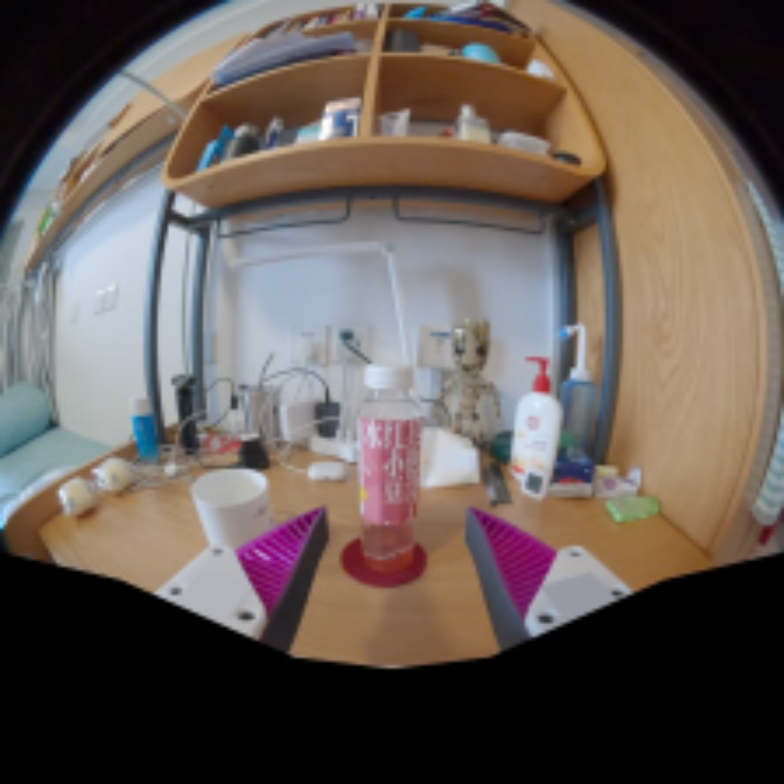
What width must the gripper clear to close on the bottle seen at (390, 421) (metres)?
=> 0.045
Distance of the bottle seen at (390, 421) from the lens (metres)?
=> 0.226
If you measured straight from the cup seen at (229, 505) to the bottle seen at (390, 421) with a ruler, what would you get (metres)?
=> 0.146
